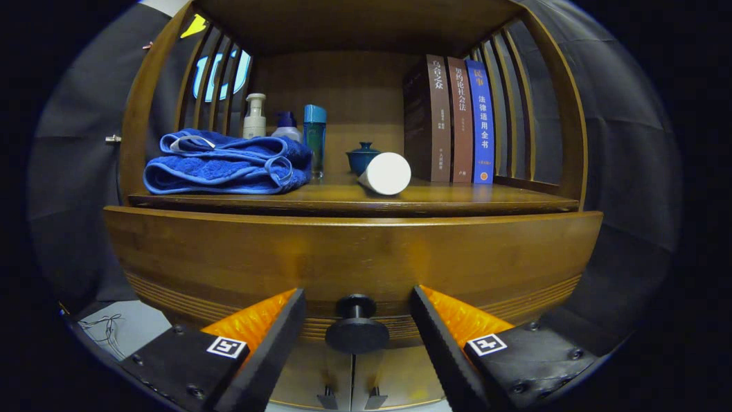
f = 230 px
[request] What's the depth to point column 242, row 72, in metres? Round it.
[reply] 0.40 m
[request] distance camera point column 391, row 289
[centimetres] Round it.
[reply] 14 cm
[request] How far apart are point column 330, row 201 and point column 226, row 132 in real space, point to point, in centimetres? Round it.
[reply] 37 cm
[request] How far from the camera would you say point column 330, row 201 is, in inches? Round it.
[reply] 6 in
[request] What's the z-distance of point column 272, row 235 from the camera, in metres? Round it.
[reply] 0.13 m
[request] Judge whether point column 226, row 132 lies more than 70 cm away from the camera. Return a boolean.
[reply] false
